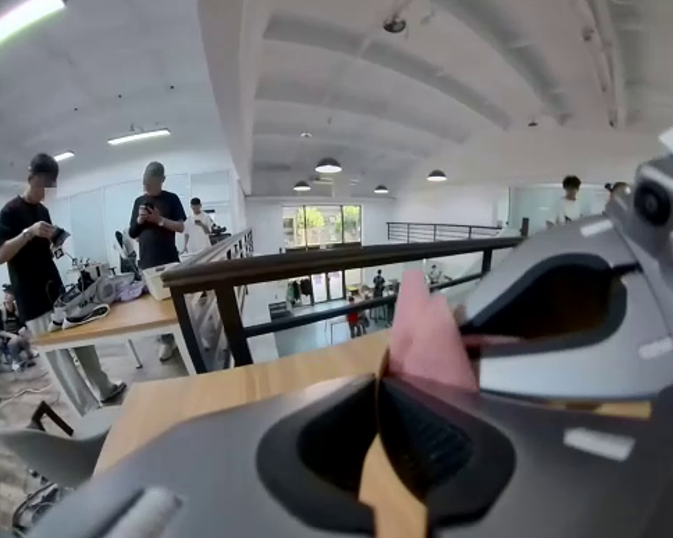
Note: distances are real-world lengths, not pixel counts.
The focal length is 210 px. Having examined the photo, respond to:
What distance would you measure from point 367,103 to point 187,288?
5287mm

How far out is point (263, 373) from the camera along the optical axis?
0.521 m

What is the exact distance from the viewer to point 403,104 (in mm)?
3994

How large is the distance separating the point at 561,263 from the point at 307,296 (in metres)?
8.992

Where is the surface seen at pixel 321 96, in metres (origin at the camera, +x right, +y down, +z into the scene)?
(-0.441, -3.660, 3.791)

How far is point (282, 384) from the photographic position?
48.0 centimetres

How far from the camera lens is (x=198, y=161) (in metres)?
4.445

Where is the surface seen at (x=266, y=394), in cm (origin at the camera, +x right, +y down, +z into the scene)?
(-17.3, 29.1, 45.0)

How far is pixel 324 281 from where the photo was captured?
8.860m

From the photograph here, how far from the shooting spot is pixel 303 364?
0.550 metres

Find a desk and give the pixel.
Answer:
[132, 320]

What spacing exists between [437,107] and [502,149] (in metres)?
2.398

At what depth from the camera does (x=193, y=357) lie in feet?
2.113

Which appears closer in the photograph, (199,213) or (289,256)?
(289,256)

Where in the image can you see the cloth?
[423,331]

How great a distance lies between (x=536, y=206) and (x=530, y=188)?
579mm

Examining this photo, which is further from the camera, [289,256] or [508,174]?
[508,174]

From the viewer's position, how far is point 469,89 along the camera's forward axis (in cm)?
302.3

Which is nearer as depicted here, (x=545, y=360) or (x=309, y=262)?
(x=545, y=360)
